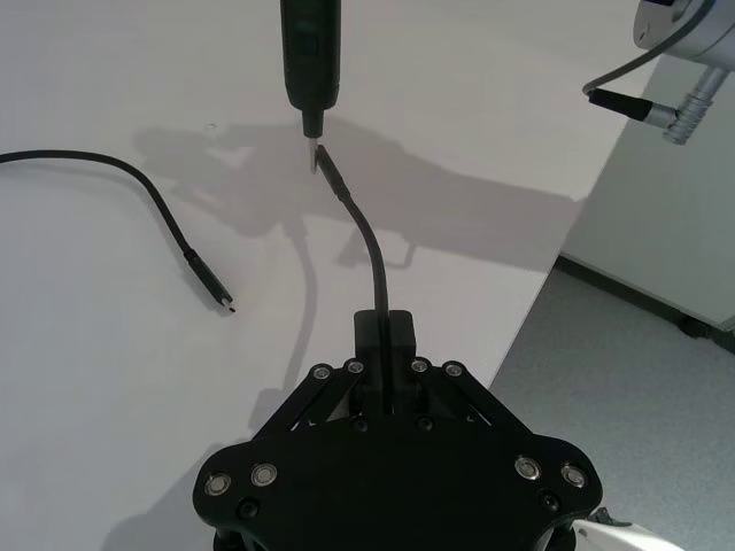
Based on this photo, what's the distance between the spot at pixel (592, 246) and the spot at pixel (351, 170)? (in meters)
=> 0.814 metres
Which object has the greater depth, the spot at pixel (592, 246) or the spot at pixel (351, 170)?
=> the spot at pixel (592, 246)
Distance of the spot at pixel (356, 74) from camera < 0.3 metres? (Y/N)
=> N
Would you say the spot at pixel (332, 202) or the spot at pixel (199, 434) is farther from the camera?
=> the spot at pixel (332, 202)
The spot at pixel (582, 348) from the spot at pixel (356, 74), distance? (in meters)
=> 0.846 metres
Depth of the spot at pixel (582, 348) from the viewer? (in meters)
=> 0.992 metres
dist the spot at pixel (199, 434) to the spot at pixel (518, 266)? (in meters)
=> 0.204 metres
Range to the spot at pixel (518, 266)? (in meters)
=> 0.283 metres
